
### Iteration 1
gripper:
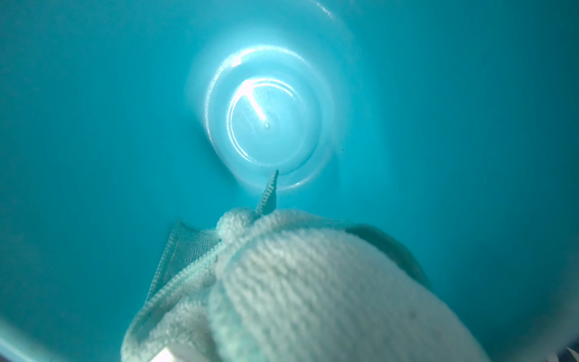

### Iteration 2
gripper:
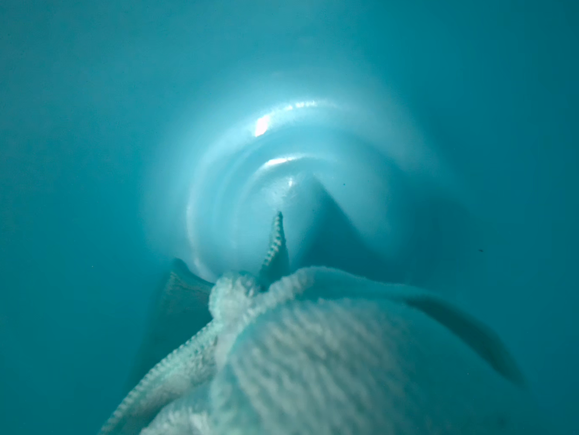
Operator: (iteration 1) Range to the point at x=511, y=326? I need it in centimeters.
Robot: 5.4 cm
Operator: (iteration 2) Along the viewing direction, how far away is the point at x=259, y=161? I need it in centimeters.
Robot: 15.0 cm
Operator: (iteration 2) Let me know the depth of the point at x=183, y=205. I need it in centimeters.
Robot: 15.3 cm
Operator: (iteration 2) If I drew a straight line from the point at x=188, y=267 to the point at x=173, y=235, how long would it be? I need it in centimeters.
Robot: 1.8 cm
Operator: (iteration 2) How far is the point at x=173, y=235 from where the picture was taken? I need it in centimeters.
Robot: 15.5 cm
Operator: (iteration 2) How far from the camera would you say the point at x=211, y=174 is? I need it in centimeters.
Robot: 15.2 cm
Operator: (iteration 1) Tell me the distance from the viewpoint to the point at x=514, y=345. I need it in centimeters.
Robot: 5.3 cm
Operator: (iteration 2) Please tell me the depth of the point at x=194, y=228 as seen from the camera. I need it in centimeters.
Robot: 15.7 cm
